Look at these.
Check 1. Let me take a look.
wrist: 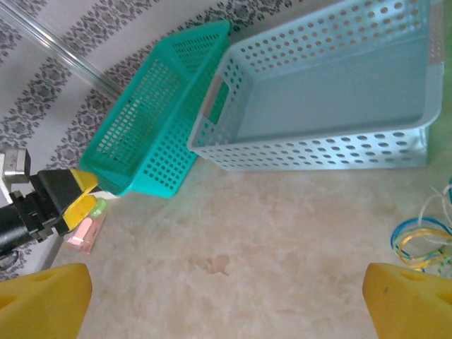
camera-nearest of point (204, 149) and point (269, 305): point (269, 305)
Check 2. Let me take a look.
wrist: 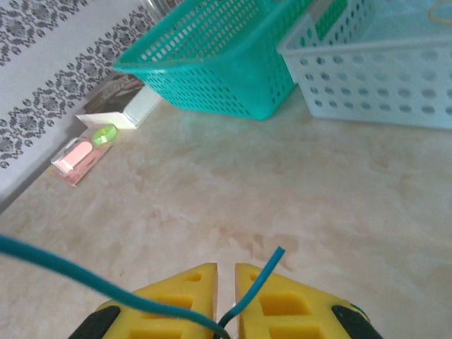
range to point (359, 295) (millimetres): 169
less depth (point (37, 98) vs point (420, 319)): point (420, 319)
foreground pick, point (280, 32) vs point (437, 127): point (437, 127)
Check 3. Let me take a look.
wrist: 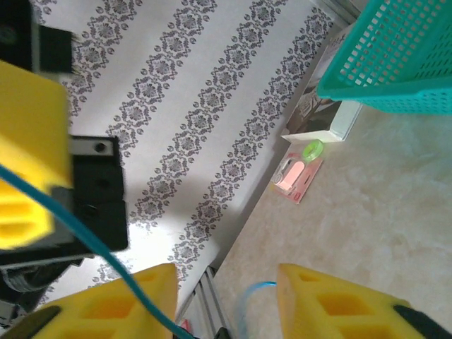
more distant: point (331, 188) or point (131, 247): point (131, 247)
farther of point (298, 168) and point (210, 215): point (210, 215)
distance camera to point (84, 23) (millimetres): 570
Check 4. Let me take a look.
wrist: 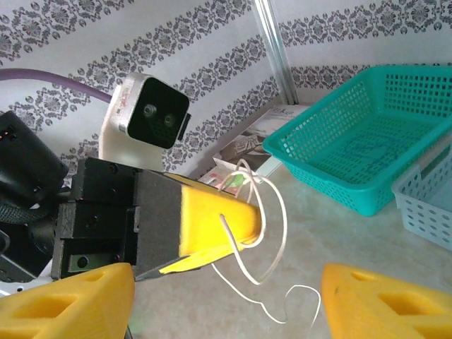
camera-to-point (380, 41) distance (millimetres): 603
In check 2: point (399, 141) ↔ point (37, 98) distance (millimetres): 645
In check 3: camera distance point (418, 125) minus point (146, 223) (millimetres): -311
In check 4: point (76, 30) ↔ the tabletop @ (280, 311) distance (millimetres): 660
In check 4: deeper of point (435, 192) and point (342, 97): point (342, 97)
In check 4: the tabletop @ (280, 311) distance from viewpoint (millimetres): 399
